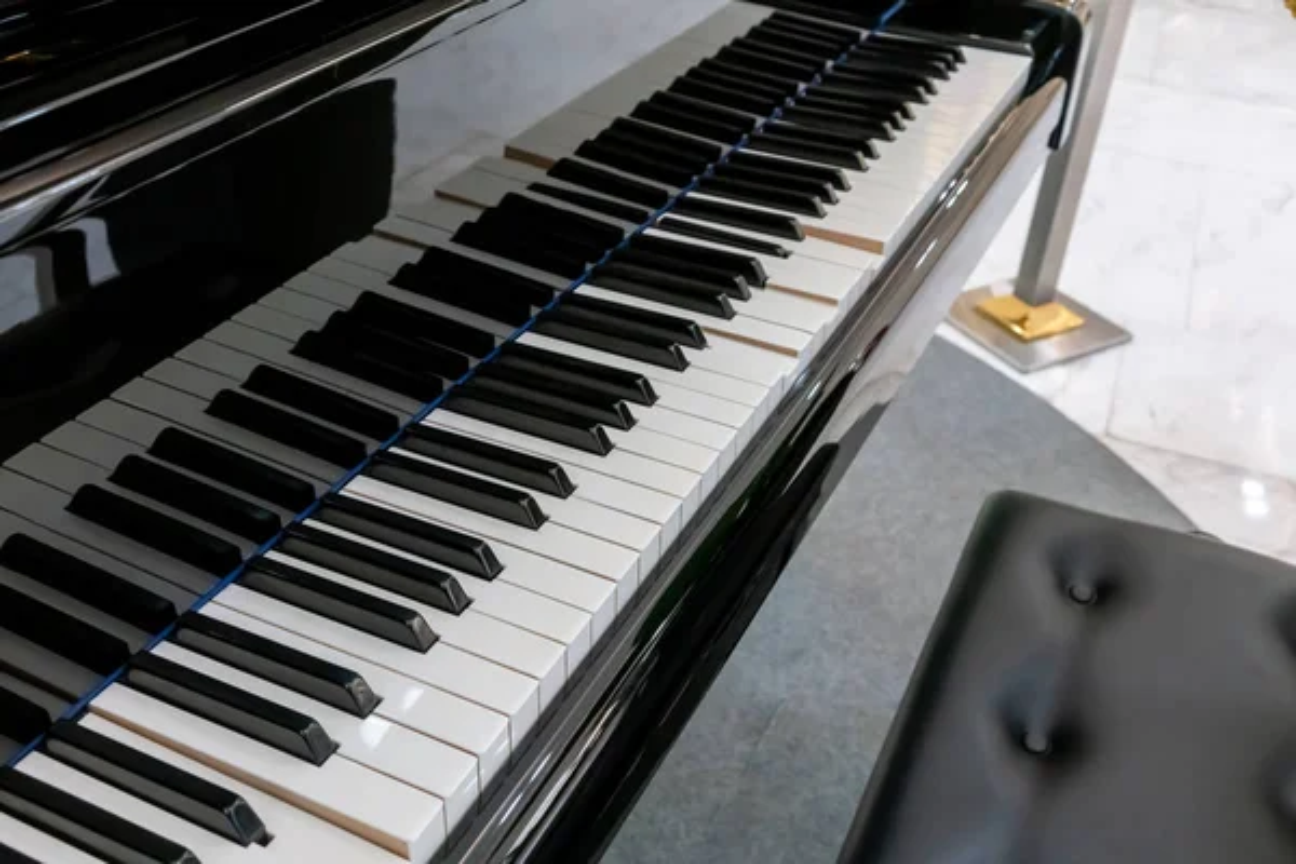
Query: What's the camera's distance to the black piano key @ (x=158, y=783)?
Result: The estimated depth of the black piano key @ (x=158, y=783) from the camera is 70.5 centimeters.
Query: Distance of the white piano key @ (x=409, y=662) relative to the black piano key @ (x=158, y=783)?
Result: The vector from the black piano key @ (x=158, y=783) to the white piano key @ (x=409, y=662) has a length of 10.2 centimeters.
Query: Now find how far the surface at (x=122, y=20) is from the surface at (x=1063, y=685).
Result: The straight-line distance between the surface at (x=1063, y=685) and the surface at (x=122, y=20) is 50.3 centimeters.
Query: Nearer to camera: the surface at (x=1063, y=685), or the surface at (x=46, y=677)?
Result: Measured from the camera, the closer of the surface at (x=1063, y=685) and the surface at (x=46, y=677) is the surface at (x=46, y=677).
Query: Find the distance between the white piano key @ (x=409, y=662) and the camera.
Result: The camera is separated from the white piano key @ (x=409, y=662) by 74.0 centimeters.
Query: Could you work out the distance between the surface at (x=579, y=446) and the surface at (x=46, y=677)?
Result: The surface at (x=579, y=446) and the surface at (x=46, y=677) sit about 23.5 centimeters from each other.
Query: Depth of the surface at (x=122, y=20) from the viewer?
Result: By my estimate, the surface at (x=122, y=20) is 77.1 centimeters from the camera.
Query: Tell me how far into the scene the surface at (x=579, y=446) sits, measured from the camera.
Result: In camera coordinates, the surface at (x=579, y=446) has a depth of 82.1 centimeters.
